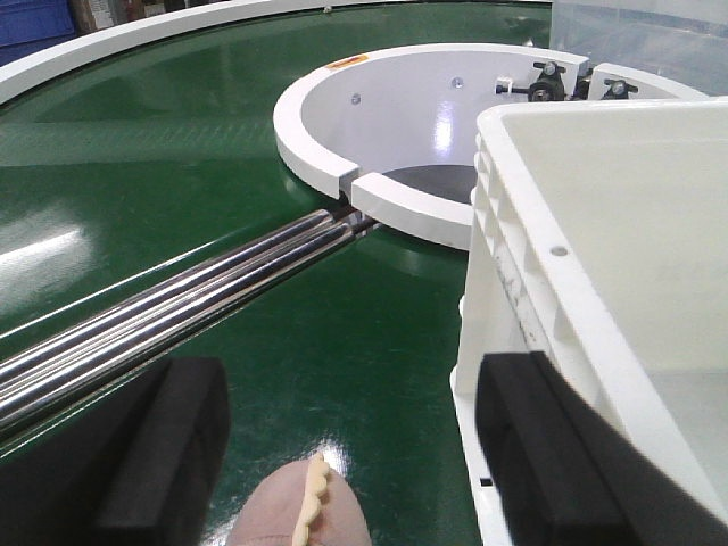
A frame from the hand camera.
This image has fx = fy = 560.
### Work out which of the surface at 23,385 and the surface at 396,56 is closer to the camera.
surface at 23,385

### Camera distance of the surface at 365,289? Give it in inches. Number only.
21.6

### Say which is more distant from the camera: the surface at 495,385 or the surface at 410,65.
surface at 410,65

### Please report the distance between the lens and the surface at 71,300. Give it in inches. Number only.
21.8

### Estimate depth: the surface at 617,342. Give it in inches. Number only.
7.4

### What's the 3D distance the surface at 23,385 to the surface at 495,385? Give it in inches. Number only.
18.9

